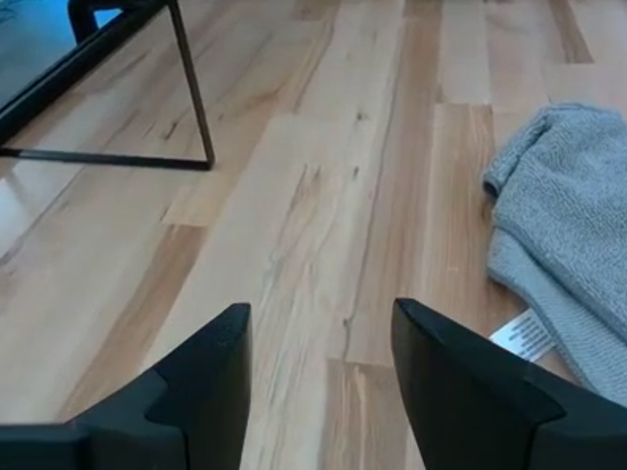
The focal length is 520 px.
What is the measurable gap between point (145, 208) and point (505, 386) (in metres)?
0.314

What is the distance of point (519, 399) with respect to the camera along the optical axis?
66 millimetres

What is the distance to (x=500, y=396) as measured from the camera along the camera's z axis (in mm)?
67

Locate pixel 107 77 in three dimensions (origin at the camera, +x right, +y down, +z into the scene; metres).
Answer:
(-0.215, -0.164, 0.516)

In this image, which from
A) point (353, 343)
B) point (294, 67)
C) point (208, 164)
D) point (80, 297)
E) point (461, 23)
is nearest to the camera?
point (353, 343)

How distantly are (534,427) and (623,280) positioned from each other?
9.64 inches

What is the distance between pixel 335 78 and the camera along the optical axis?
1.576 feet

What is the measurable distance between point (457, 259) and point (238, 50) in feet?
1.185

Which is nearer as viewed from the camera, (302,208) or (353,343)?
(353,343)

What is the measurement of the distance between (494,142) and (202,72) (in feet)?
0.946

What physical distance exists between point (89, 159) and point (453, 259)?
28.6cm

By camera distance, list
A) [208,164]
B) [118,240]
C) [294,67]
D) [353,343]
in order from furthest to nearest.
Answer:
[294,67]
[208,164]
[118,240]
[353,343]

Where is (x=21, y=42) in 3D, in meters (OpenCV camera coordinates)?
(-1.636, -1.081, 2.734)

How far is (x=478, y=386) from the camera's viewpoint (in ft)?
0.233

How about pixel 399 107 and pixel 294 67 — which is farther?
pixel 294 67

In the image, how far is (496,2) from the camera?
1.971 ft

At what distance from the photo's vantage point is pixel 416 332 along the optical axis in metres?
0.091

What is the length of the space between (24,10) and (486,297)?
12.508ft

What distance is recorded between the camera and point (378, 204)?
34.0cm

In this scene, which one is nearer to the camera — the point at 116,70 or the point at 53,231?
the point at 53,231

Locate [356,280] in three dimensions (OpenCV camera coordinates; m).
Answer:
(0.023, 0.025, 0.290)

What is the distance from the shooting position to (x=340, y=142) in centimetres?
39.7

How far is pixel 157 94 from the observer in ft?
1.565
